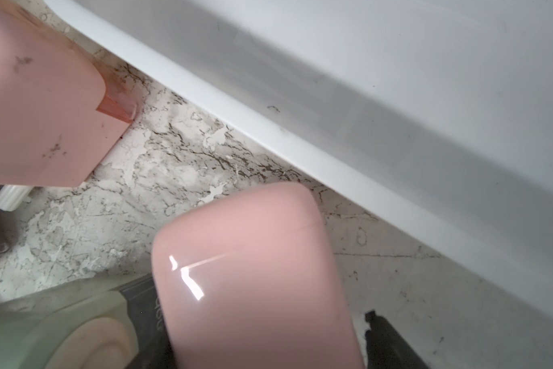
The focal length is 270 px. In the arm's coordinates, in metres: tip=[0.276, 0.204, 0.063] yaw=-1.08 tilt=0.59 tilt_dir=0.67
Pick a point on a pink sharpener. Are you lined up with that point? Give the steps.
Pink sharpener: at (252, 285)
Spot straight below the gripper: (275, 338)
Offset right in the picture: about -0.003 m
Offset up in the picture: about 0.022 m
Picture right, in the arm's axes = (cos(yaw), sin(yaw)) = (cos(-1.08), sin(-1.08)) = (0.471, -0.882)
Picture up, in the arm's axes = (-sin(yaw), cos(yaw)) = (0.882, 0.471)
Move = offset right * picture right + offset up * picture up = -0.003 * (0.471, -0.882) + 0.022 * (0.882, 0.471) = (0.018, 0.013) m
New position = tip + move = (0.276, 0.204) + (0.018, 0.013) = (0.294, 0.217) m
Length of the move = sqrt(0.018^2 + 0.013^2) = 0.022 m
Lined up (within 0.02 m)? 0.022 >= 0.02, so no
